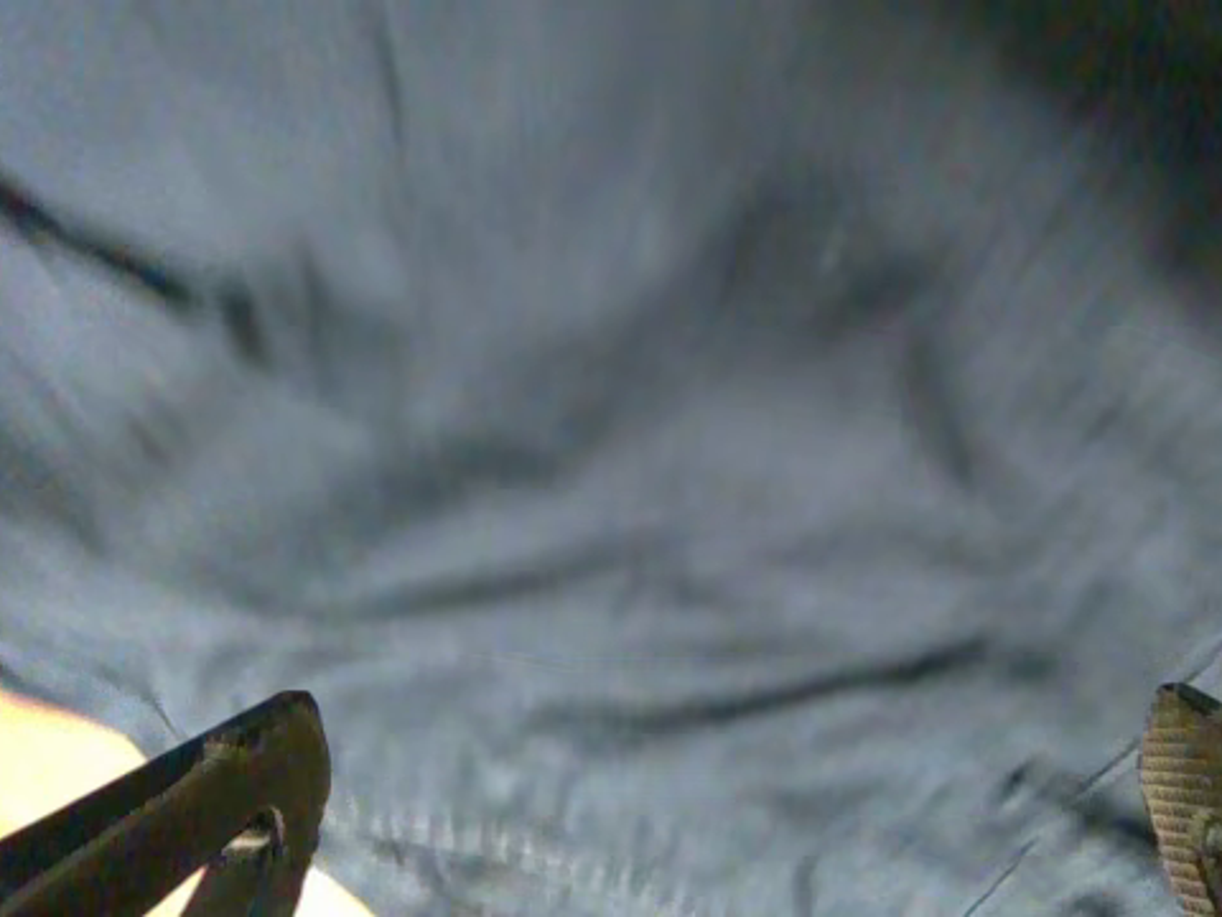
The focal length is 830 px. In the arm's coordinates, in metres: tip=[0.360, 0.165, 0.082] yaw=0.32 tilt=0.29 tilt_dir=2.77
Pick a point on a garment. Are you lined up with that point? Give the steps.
Garment: at (782, 403)
Going straight down, the gripper lands at: (823, 511)
Error right in the image ≈ -0.009 m
Error up in the image ≈ 0.023 m
Image right, in the arm's axes = (cos(yaw), sin(yaw)) = (cos(0.32), sin(0.32)) = (0.949, 0.315)
Image up, in the arm's axes = (-sin(yaw), cos(yaw)) = (-0.315, 0.949)
Move = error right × image right + error up × image up = -0.009 × (0.949, 0.315) + 0.023 × (-0.315, 0.949) = (-0.016, 0.019) m
Target = tip + move = (0.360, 0.165) + (-0.016, 0.019) = (0.344, 0.184) m
Length of the move = √((-0.016)² + 0.019²) = 0.025 m
Lined up (within 0.02 m)? 0.025 ≥ 0.02, so no
